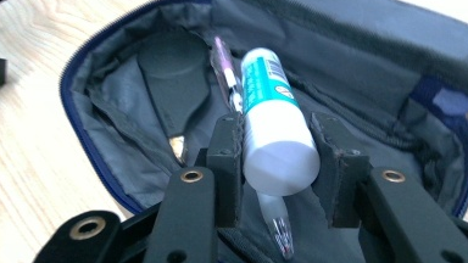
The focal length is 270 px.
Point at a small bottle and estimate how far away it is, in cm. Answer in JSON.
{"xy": [280, 152], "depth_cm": 8.4}
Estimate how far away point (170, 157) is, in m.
0.147
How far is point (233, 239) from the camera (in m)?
0.122
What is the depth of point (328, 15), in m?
0.137
